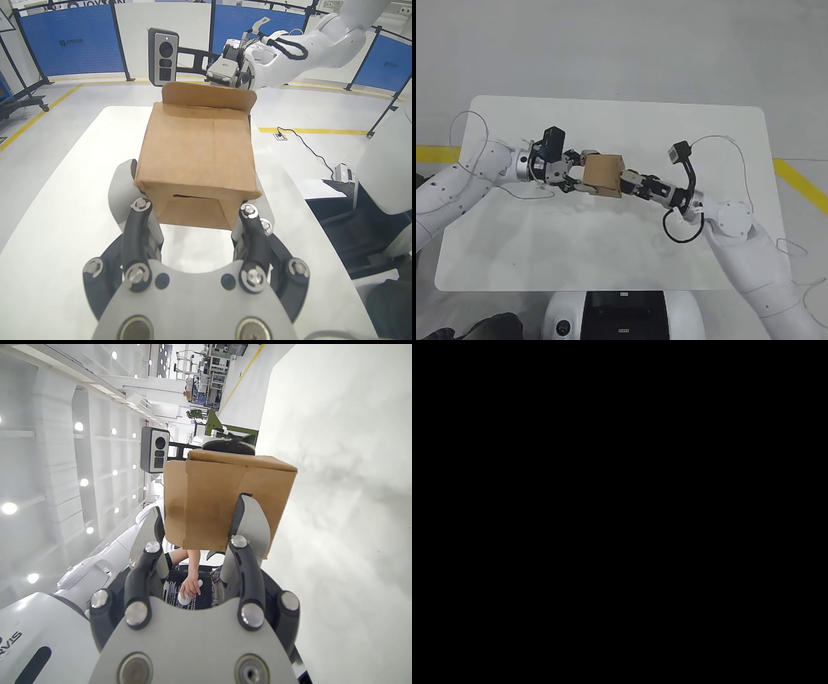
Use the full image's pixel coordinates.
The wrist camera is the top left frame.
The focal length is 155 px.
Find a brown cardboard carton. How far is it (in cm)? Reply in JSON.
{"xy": [198, 152], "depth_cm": 10.4}
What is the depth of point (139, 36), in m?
2.29
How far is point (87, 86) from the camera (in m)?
2.50
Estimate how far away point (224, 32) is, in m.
2.32
